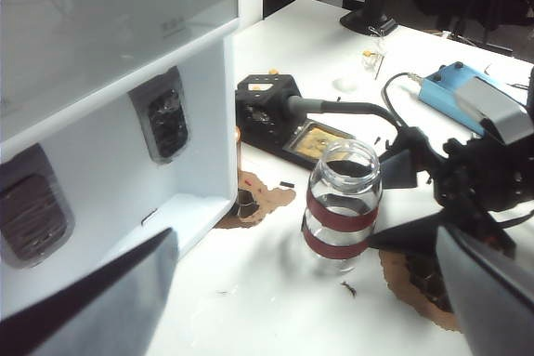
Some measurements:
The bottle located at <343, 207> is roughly 6.0 cm across.
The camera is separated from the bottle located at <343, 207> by 33.9 cm.
